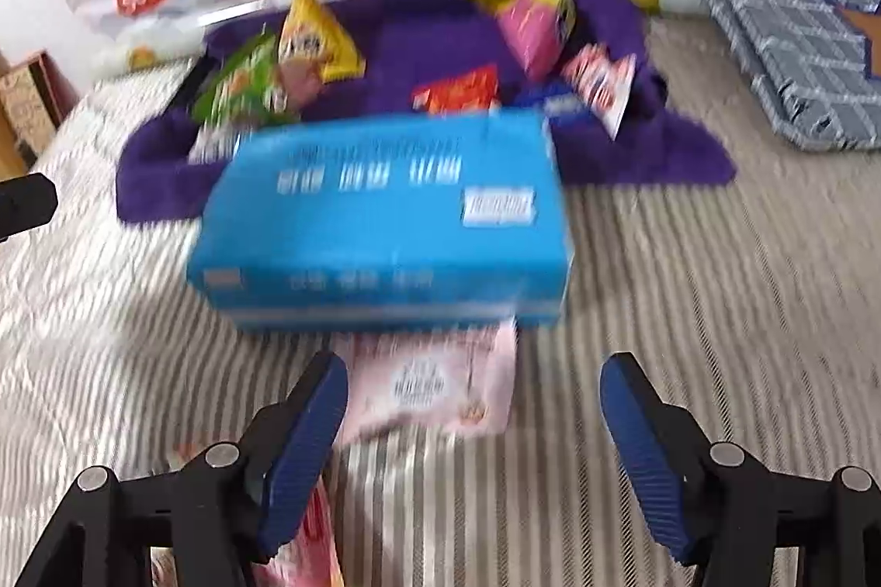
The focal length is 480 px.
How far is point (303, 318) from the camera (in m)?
0.197
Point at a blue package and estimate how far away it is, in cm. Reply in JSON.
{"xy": [424, 222], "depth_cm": 17.4}
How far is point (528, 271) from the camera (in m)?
0.168
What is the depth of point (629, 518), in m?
0.153
